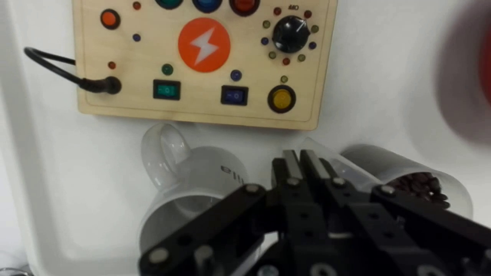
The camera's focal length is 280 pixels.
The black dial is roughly 1 in across.
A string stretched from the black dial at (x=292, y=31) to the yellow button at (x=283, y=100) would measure 2 in.
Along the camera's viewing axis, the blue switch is 9 in out.
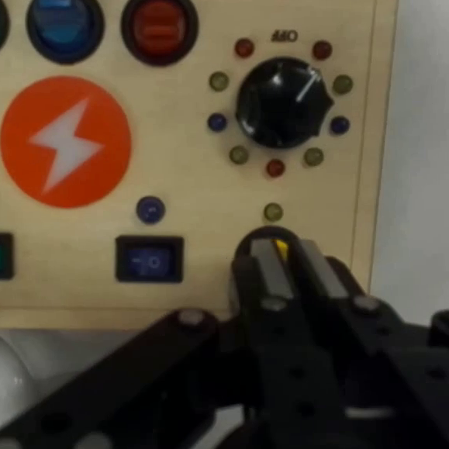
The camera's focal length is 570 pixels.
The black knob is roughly 1 in across.
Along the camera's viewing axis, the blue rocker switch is 7 in out.
